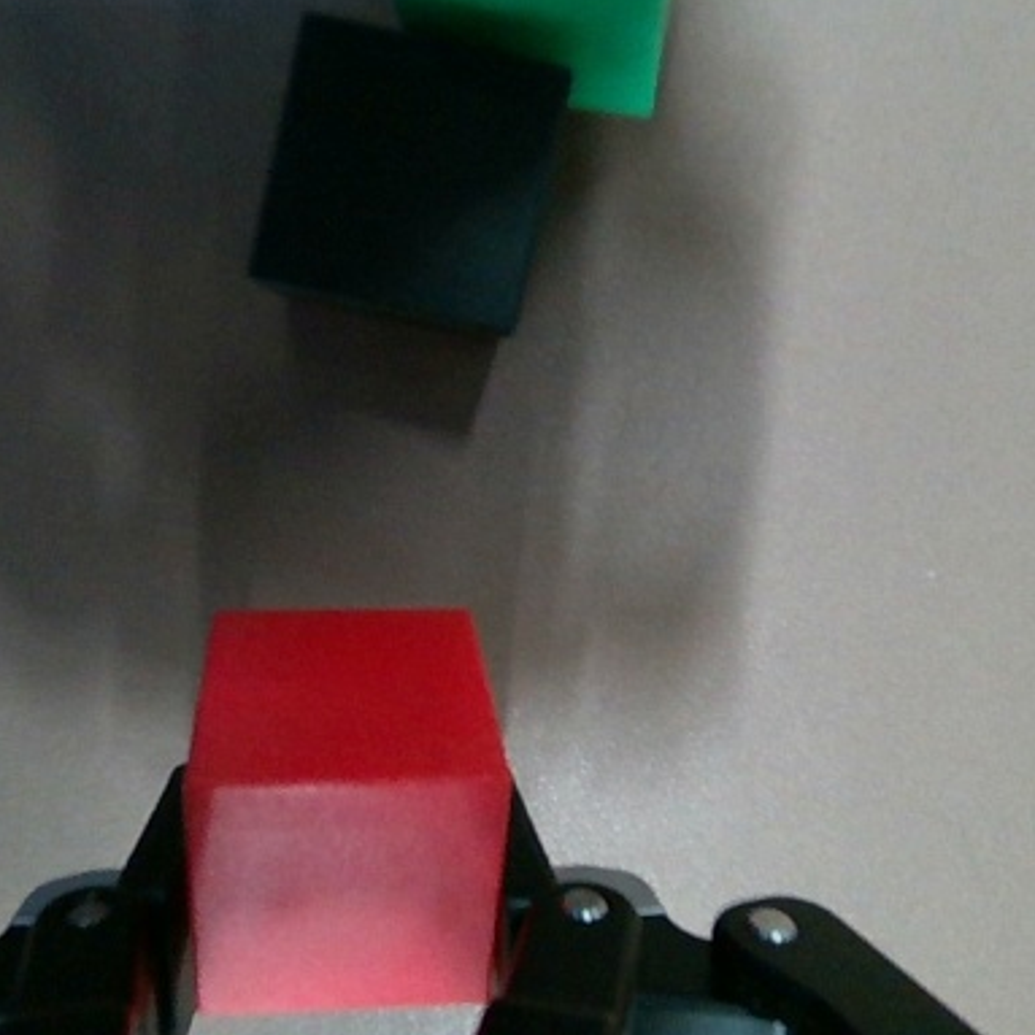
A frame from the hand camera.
[request] Can you tell me if the red cube @ [347, 806] is narrow enough for a gripper that opens to 2 centimeters? Answer in JSON.
[reply] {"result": false}
[request] which way does the red cube @ [347, 806] move in the image to get to the black cube @ [412, 174], up or down? Answer in JSON.
[reply] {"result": "up"}
[request] Is the width of the black cube @ [412, 174] smaller than 2.2 centimeters? Answer in JSON.
[reply] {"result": false}
